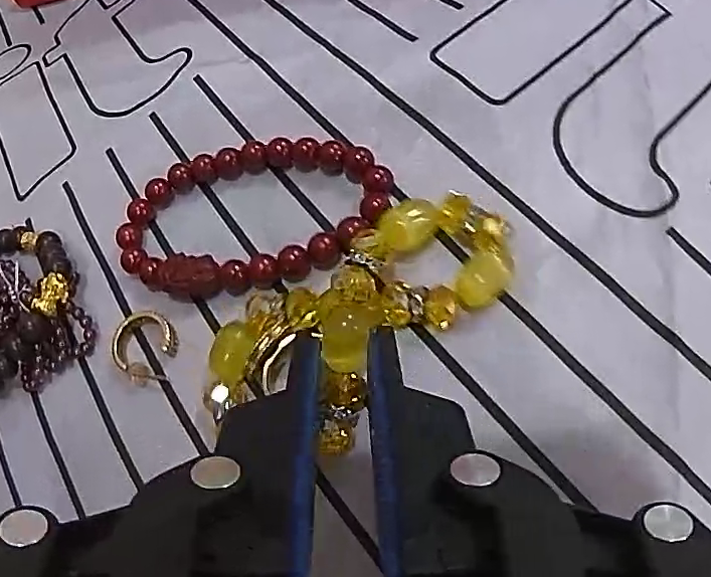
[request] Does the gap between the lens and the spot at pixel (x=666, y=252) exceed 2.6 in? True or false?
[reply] true
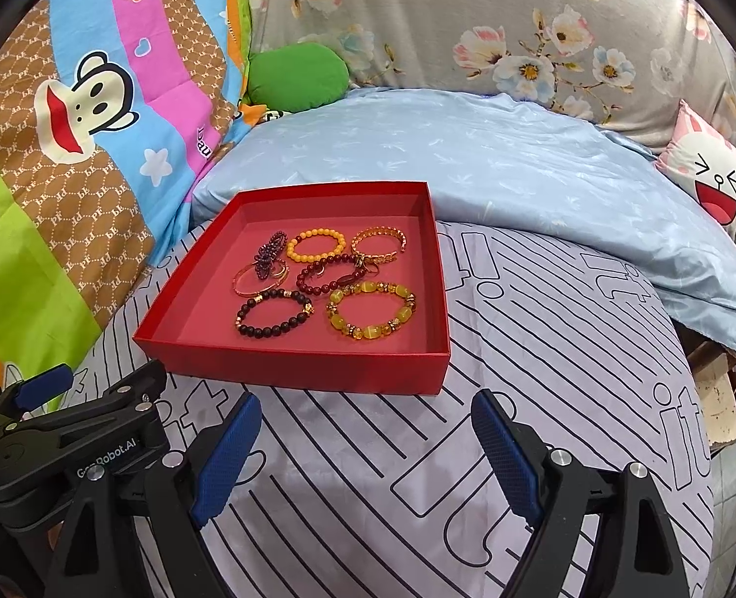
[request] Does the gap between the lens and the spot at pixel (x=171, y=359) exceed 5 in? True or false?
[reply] true
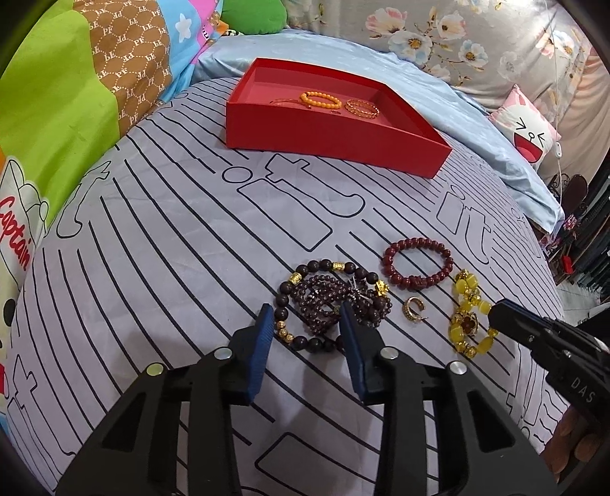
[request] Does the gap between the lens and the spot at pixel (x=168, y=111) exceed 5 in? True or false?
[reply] true
